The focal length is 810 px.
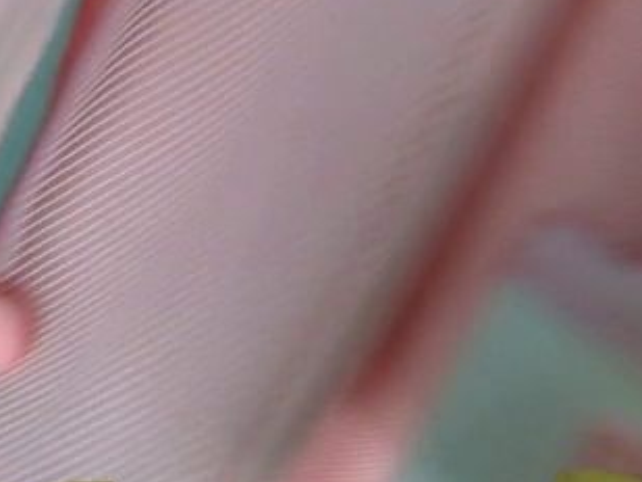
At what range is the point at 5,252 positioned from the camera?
16.5cm

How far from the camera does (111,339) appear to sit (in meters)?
0.156

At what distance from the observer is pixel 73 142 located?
0.158m

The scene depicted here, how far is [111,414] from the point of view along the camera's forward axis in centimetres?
15.5

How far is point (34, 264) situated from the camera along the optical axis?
0.530ft

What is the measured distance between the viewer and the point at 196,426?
0.149 metres

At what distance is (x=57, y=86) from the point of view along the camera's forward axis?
161 mm

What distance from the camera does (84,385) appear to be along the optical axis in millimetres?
158

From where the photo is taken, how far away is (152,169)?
15.4 centimetres
